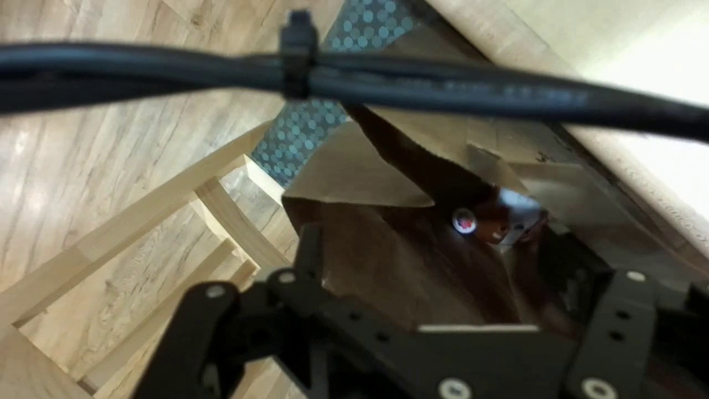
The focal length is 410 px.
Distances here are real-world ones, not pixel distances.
Prompt: For the log: distance between the spot at column 98, row 192 and the spot at column 651, row 59? Roughly is fine. Say it as you would aloud.
Response: one thousand seven hundred seventy-nine millimetres

Prompt: What's the distance from my viewpoint to the spot at column 651, row 59? Roughly is fine. Say it as you would aloud.
Response: two hundred eighteen millimetres

Prompt: Depth reading at the spot at column 590, row 347? Roughly is fine. Say it as you would aloud.
Response: eighty-one millimetres

Prompt: Which is nearer in depth, the spot at column 564, row 47 or the spot at column 162, row 149?
Response: the spot at column 564, row 47

Prompt: distance from the spot at column 590, row 347 to the spot at column 569, row 139? Roughly is fine. Say it as you would aloud.
Response: two hundred nine millimetres

